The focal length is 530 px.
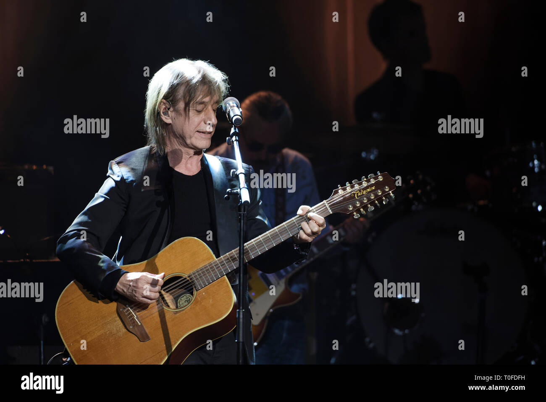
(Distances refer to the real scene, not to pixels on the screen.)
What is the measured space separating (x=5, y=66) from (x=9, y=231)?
1.26 metres

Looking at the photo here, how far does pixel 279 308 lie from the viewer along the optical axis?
402 cm

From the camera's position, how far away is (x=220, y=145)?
163 inches

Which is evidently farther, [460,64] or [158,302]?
[460,64]

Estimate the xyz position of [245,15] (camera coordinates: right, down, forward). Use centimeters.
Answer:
(-21, -145, 418)

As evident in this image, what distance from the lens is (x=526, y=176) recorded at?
4125mm

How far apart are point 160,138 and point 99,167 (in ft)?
4.46

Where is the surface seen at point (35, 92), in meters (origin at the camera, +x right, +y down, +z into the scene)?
(-1.77, -0.81, 3.96)

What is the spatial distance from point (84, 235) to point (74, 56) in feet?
6.52

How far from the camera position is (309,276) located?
4.23 metres

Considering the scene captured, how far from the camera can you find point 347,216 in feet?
13.6

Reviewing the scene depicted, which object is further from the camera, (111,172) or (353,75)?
(353,75)

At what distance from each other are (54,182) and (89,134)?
43 cm

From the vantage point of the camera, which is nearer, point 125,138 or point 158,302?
point 158,302

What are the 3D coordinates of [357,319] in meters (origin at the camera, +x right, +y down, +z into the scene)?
(0.67, 0.94, 4.21)

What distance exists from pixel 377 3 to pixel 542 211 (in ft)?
6.84

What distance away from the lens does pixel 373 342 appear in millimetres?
4203

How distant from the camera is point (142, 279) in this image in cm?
244

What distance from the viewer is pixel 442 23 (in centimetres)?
432

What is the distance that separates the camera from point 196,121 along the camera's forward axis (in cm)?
271

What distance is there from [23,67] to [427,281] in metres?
3.52
